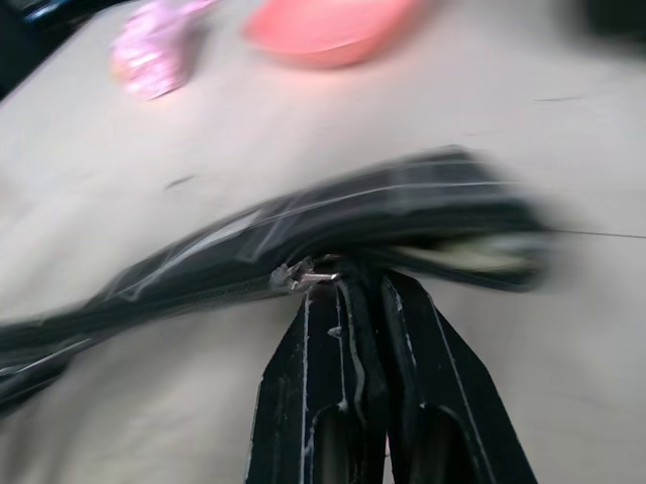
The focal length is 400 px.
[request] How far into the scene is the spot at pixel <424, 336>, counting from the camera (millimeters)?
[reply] Estimated at 68 mm.
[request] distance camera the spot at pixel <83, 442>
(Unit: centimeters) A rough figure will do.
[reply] The depth is 19 cm.
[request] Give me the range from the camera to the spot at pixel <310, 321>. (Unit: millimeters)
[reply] 71 mm or so.
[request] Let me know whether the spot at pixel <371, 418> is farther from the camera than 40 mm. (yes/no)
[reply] Yes.
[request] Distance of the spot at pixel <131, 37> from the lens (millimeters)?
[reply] Somewhere near 382 mm.
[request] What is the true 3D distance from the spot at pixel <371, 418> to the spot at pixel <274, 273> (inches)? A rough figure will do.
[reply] Estimated: 2 in.
